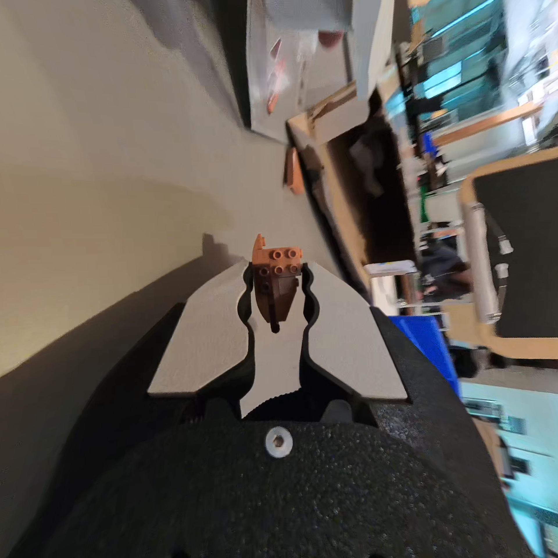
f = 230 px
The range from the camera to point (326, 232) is 29 cm.
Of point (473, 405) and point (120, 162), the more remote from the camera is point (473, 405).
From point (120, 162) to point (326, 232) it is 22 cm.
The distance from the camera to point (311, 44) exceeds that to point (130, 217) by 14 cm.
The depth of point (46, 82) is 9 cm.
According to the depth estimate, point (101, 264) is 10 cm from the camera.
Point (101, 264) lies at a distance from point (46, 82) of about 7 cm.
